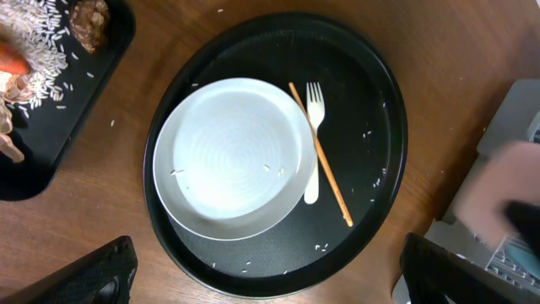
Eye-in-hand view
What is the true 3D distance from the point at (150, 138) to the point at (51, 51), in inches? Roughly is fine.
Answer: About 4 in.
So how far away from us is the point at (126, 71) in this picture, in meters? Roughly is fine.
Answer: About 0.26 m.
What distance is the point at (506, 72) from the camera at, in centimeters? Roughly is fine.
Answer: About 51 cm.
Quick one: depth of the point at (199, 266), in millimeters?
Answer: About 333 mm.
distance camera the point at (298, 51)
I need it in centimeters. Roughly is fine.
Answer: About 33 cm.
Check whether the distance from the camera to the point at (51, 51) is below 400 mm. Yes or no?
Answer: Yes.
